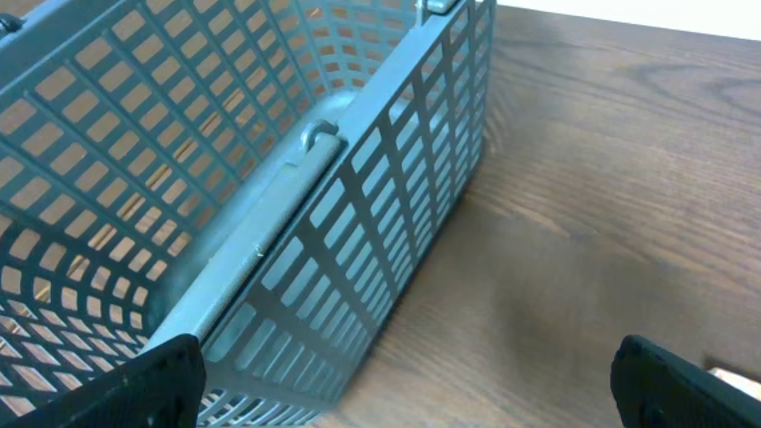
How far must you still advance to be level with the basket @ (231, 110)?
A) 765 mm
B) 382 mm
B
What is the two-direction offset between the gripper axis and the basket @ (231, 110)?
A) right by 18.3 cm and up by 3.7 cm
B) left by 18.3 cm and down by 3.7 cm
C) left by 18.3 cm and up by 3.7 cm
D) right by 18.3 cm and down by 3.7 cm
B
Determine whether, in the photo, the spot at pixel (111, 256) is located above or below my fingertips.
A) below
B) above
B
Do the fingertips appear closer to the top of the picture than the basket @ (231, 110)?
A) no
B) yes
A
